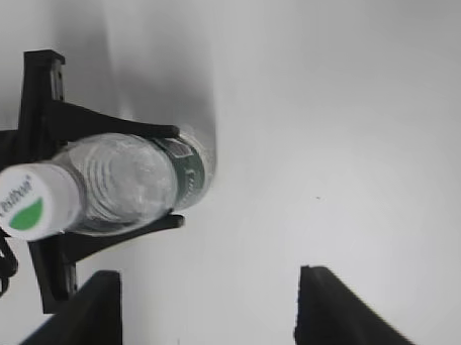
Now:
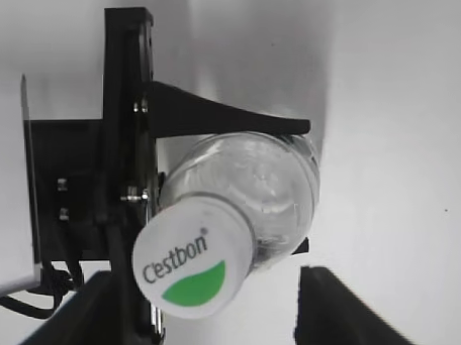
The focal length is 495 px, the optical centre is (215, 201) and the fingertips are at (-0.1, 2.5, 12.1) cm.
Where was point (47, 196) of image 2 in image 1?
out of view
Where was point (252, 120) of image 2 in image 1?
[127, 126]
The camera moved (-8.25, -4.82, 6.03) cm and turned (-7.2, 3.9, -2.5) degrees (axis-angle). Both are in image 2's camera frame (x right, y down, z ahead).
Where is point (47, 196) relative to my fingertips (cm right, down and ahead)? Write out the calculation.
Match in image 1: out of view, so can't triangulate
Depth ≈ 20.3 cm
Right of the camera = (x - centre x) × depth / focal length = (47 - 215) × 20.3 / 495 = -6.9 cm
Down from the camera = (y - centre y) × depth / focal length = (196 - 201) × 20.3 / 495 = -0.2 cm
Offset = (right, down, depth) - fingertips = (-6.9, -0.2, 20.3) - (-0.1, 2.5, 12.1) = (-6.8, -2.7, 8.2) cm
If I closed now, would that point be between the fingertips? no
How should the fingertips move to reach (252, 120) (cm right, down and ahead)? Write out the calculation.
Match in image 1: (127, 126)
Lens distortion: small
Corrected for the turn = (127, 126) rotated by (7.2, -3.9, 2.5) degrees = (94, 54)
Shift in x = 94 - 252 = -158 px
Pixels from centre = 94 - 215 = -121 px
Depth = (focal length × move right - pixels from centre × move ahead) / shift = (495 × (-8.25) - (-121) × 6.03) / (-158) = (-4083.75 - (-729.63)) / (-158) = -3354.12 / (-158) = 21.2 cm
Right of the camera = (x - centre x) × depth / focal length = (252 - 215) × 21.2 / 495 = 1.6 cm
Down from the camera = (y - centre y) × depth / focal length = (120 - 201) × 21.2 / 495 = -3.5 cm
Offset = (right, down, depth) - fingertips = (1.6, -3.5, 21.2) - (-0.1, 2.5, 12.1) = (1.7, -6.0, 9.1) cm
If I closed now, would that point be between the fingertips? no
